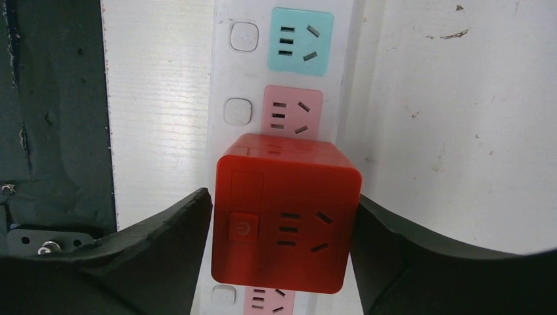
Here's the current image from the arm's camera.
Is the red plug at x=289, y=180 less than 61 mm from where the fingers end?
yep
